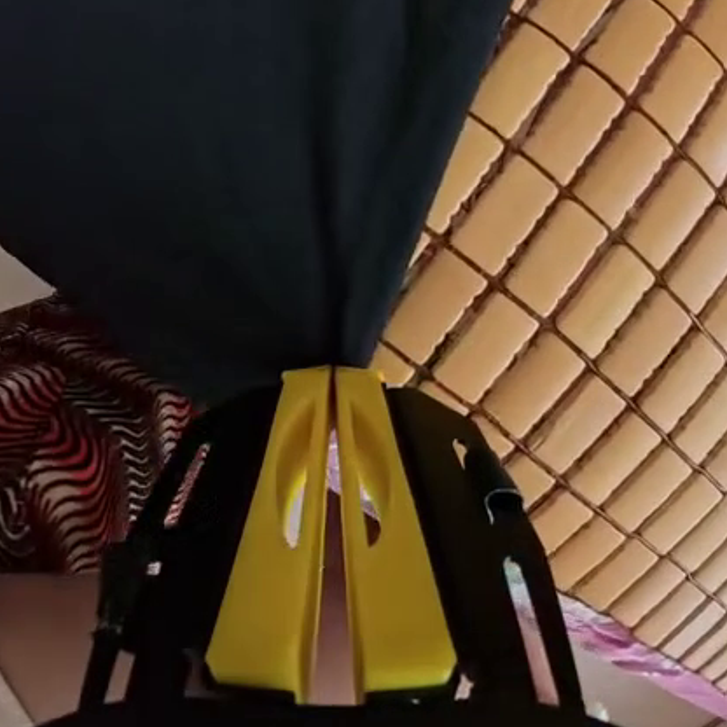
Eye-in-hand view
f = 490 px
The camera sees the spot at pixel (x=526, y=84) at a depth of 13.6 centimeters.
The actual distance between the spot at pixel (x=680, y=549) and the spot at pixel (x=586, y=582) is close to 4.5 centimeters.
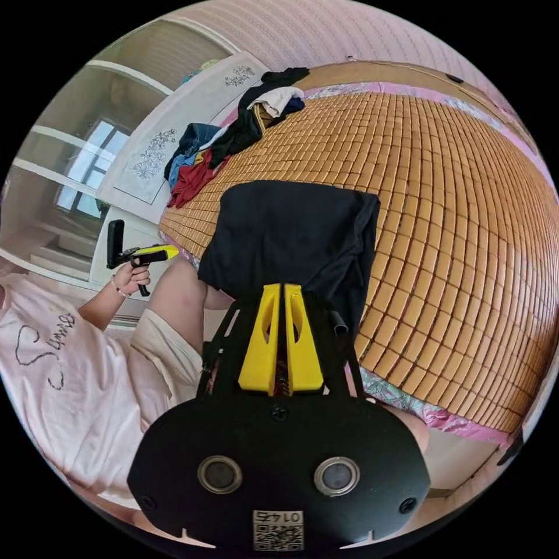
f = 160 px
The camera sees the spot at pixel (x=389, y=302) at a depth of 18.6 centimeters.
The actual distance between the spot at pixel (x=282, y=430) and the spot at pixel (x=154, y=388) is close to 30.7 centimeters.
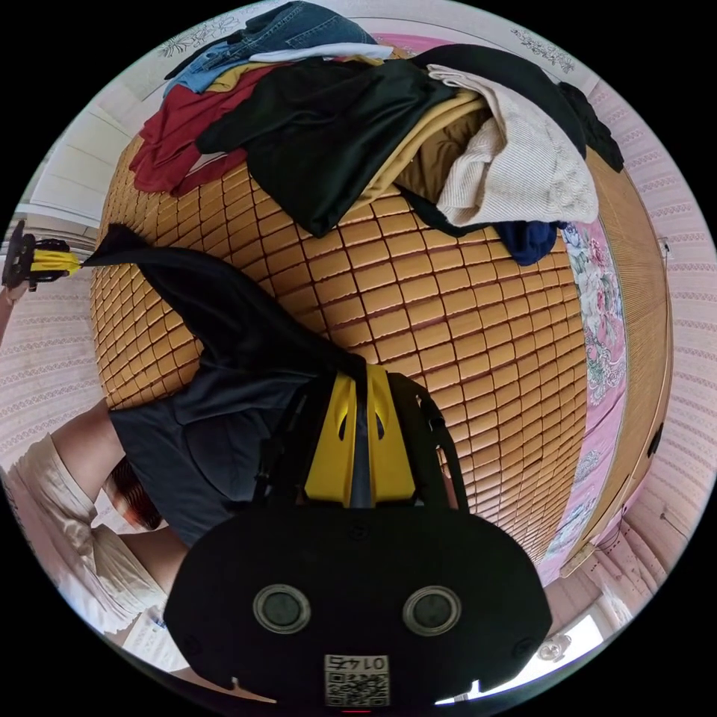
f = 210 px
The camera sees the spot at pixel (x=382, y=188) at a depth of 14.8 centimeters.
The actual distance between the spot at pixel (x=325, y=309) and the spot at pixel (x=185, y=257) is close to 16.9 centimeters.
